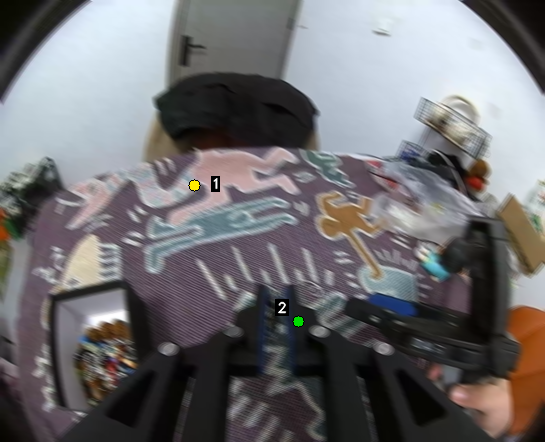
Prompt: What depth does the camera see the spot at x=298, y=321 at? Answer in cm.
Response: 8.7 cm

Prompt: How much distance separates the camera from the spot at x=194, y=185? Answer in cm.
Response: 33.9 cm

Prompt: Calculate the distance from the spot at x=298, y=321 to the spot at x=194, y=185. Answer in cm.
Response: 31.9 cm

